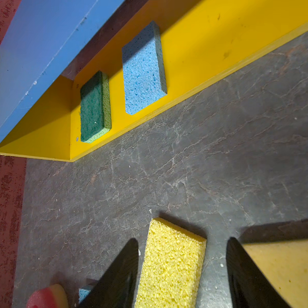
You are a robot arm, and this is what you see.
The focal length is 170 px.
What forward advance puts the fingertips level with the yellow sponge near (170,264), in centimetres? 6.1
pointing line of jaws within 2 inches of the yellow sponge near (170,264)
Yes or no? No
